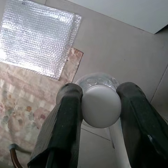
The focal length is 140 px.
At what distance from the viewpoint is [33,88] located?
66.1 cm

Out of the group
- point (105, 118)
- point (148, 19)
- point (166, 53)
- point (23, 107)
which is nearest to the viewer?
point (105, 118)

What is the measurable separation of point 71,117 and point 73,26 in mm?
597

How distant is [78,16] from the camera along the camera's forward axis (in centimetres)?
59.5

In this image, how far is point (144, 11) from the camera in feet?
1.437

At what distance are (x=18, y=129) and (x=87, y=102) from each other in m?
0.714

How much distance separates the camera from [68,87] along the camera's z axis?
93mm

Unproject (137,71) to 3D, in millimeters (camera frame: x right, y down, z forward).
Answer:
(233, -52, 602)

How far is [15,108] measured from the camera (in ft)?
2.251

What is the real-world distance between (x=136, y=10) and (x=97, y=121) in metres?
0.474

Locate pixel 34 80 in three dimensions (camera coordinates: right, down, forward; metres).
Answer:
(-0.223, -0.013, 0.655)

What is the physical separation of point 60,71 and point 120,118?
561 millimetres

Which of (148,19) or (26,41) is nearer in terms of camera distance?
(148,19)

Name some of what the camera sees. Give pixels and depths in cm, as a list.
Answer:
- bottle (100, 103): 8.6 cm

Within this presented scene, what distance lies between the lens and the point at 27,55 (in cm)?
63.4

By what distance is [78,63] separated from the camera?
621 millimetres

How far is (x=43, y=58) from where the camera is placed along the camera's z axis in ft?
2.058

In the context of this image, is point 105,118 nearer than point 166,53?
Yes
